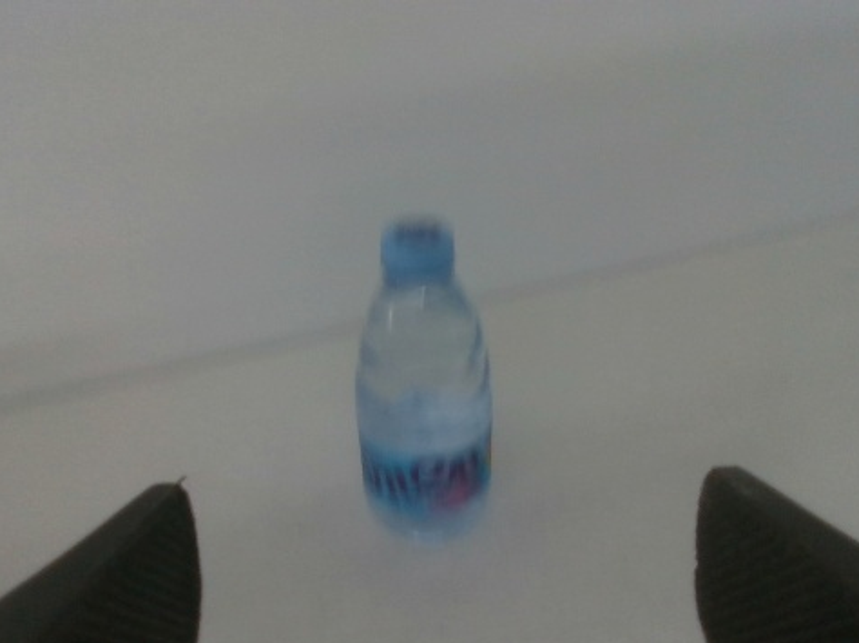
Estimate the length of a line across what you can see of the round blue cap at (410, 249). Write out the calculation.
Actual size ≈ 3.1 cm
Edges: (381, 249), (453, 249)
Size in the image = 453 - 381 = 72 px
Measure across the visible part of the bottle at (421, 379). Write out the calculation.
Actual size ≈ 6.2 cm
Edges: (357, 379), (488, 379)
Size in the image = 488 - 357 = 131 px
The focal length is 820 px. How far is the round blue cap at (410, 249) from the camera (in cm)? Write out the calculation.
Depth = focal length * actual size / size in the image = 820 * 3.1 / 72 = 35.3 cm
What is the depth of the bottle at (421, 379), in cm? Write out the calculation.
Depth = focal length * actual size / size in the image = 820 * 6.2 / 131 = 38.8 cm
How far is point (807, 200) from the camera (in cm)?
69.5
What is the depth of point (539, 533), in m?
0.431
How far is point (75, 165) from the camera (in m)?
0.467
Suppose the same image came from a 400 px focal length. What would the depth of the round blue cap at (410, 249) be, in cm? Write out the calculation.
Depth = focal length * actual size / size in the image = 400 * 3.1 / 72 = 17.2 cm
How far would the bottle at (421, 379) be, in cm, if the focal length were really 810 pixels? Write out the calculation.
Depth = focal length * actual size / size in the image = 810 * 6.2 / 131 = 38.3 cm
